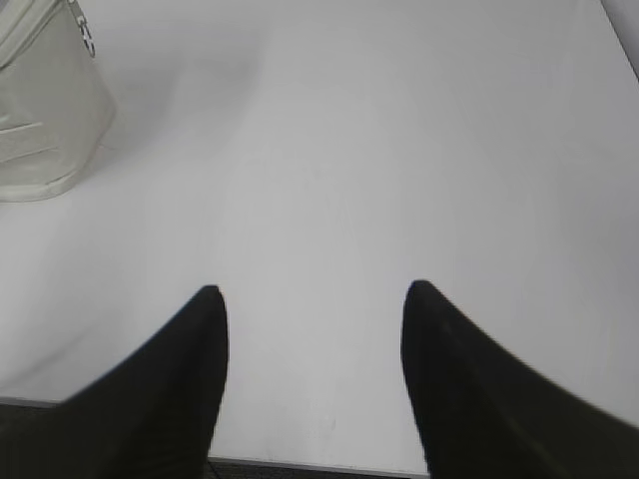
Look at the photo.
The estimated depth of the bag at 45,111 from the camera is 0.344 m.
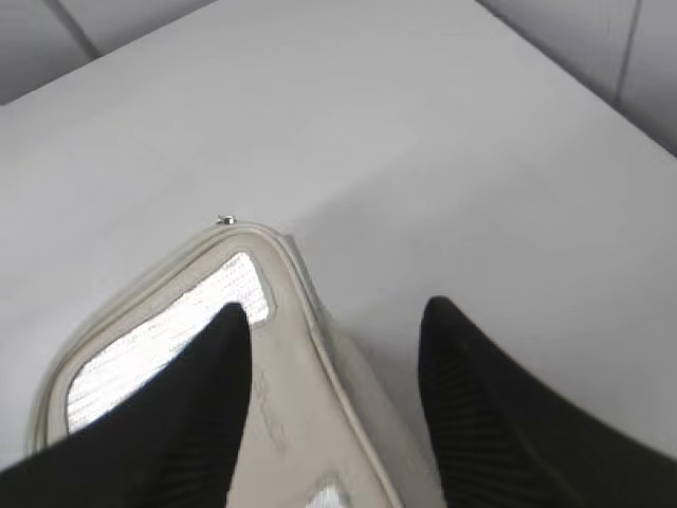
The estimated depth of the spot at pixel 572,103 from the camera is 0.375 m.
